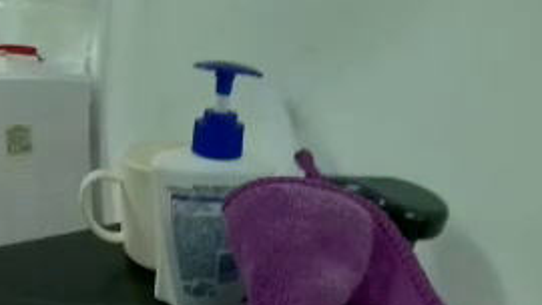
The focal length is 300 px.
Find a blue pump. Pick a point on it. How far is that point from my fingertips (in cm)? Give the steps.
Where the fingertips would meet: at (273, 297), depth ≈ 10.7 cm
Blue pump: at (219, 133), depth ≈ 16.9 cm
Forward = object depth − fingertip depth = 16.9 − 10.7 = 6.2 cm
Right of the fingertips ≈ -3.4 cm
Down from the fingertips ≈ -6.6 cm
Straight-line distance = √(forward² + right² + down²) = √(6.2² + (-3.4)² + (-6.6)²) = 9.7 cm
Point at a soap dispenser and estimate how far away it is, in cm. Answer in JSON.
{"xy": [197, 271], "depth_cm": 18.4}
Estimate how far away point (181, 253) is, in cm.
17.7
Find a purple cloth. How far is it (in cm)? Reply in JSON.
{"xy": [318, 253], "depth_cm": 9.3}
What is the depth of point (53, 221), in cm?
64.9
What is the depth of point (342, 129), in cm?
17.2
